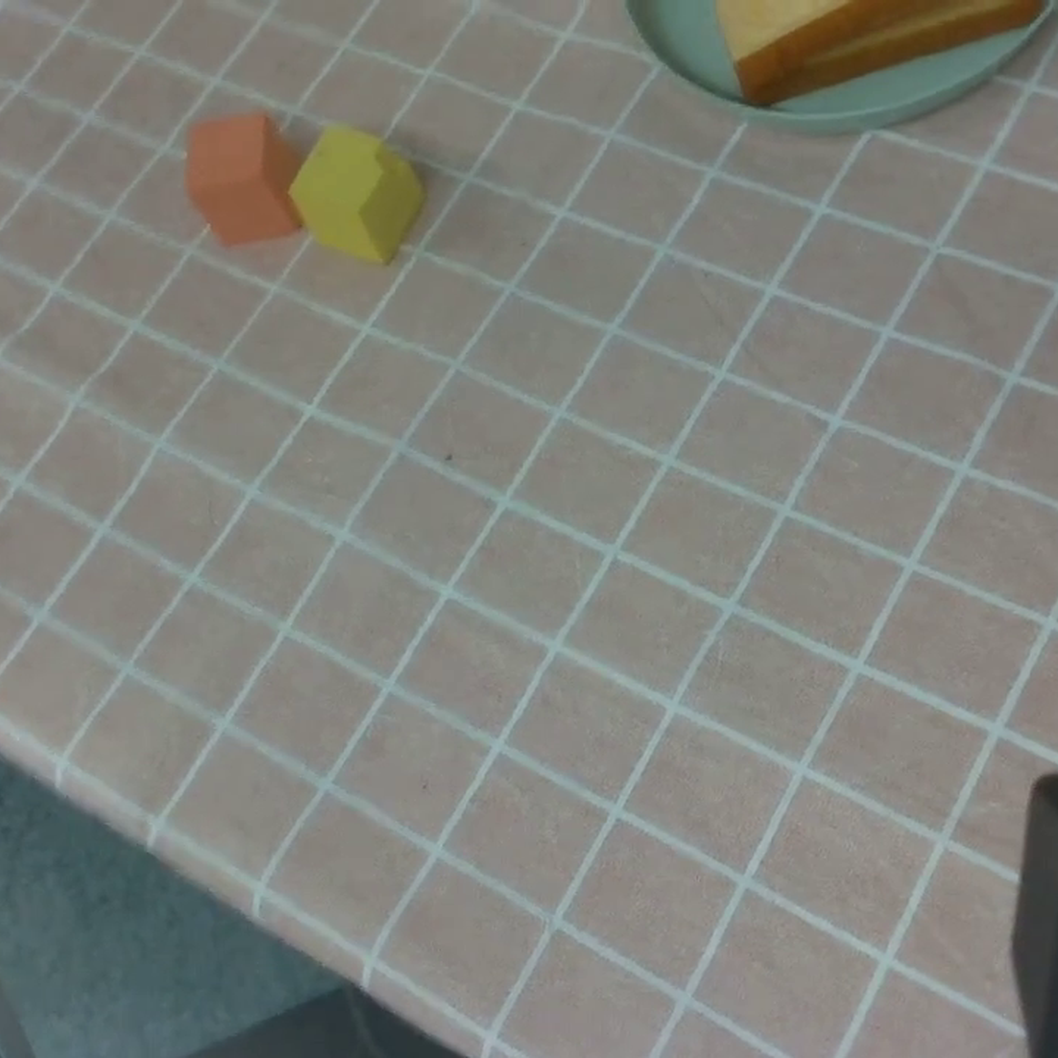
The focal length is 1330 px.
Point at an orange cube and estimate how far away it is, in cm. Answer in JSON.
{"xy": [243, 163], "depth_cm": 52.8}
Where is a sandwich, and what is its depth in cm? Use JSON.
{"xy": [817, 46], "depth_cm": 50.9}
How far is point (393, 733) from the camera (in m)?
0.469
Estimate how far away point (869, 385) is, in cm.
48.2
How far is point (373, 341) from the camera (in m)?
0.537
